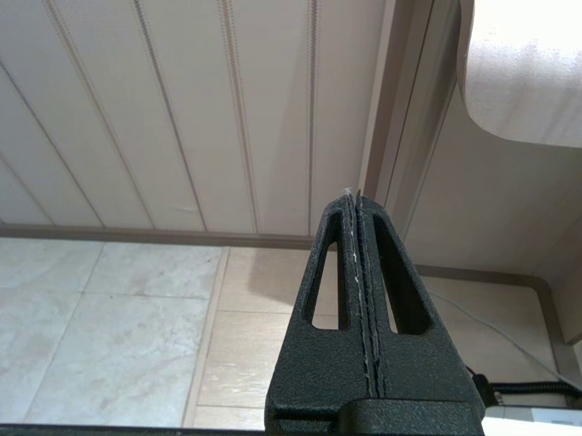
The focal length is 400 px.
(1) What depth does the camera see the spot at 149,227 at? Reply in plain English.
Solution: It's roughly 1.054 m from the lens.
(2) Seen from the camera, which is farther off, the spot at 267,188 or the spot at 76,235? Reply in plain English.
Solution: It would be the spot at 76,235.
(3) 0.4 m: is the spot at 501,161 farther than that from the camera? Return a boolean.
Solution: true
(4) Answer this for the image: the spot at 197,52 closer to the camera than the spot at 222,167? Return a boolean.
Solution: true
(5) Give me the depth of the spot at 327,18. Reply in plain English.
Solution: Close to 0.556 m.
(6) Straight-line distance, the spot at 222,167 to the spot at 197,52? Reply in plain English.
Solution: About 0.253 m.
